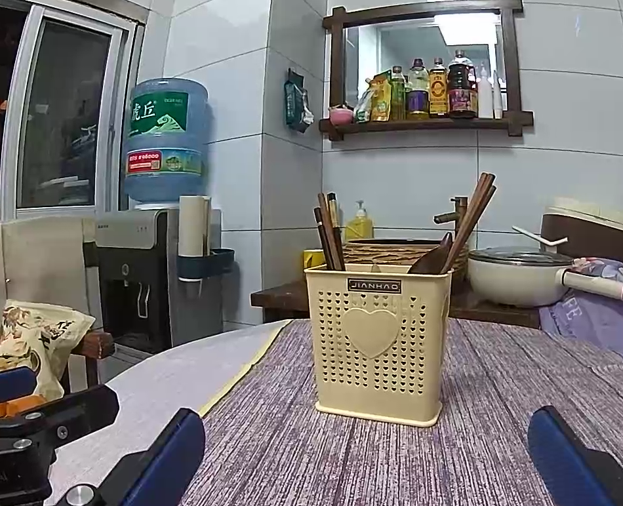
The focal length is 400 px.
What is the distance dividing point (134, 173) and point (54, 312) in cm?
57.5

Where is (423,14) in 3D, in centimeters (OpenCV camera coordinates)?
(38.9, -91.9, 129.7)

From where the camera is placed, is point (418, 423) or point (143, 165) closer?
point (418, 423)

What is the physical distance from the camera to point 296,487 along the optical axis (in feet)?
0.917

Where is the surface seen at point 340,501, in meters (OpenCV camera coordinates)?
(0.017, 0.183, 0.258)

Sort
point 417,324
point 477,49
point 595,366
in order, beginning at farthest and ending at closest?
1. point 477,49
2. point 595,366
3. point 417,324

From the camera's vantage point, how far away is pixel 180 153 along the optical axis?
115.4cm

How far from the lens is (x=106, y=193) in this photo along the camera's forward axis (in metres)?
1.281

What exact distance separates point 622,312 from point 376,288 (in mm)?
674

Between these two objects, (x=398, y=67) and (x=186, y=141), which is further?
(x=398, y=67)

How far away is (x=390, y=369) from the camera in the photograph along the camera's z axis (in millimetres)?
379

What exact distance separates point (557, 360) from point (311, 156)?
1.164m

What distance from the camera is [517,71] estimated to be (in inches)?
46.14

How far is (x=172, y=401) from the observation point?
1.453ft

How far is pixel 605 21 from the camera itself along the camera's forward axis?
39.62 inches

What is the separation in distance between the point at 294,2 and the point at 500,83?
31.35 inches

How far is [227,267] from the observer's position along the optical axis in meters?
1.205

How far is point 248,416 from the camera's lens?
0.408 m

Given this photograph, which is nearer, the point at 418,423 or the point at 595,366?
the point at 418,423

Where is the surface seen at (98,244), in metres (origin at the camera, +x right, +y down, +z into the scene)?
(-0.691, -0.043, 1.175)

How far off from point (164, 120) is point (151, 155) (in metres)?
0.109

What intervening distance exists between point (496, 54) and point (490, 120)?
11.93 inches

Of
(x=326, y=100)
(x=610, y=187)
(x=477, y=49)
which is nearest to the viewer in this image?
(x=610, y=187)
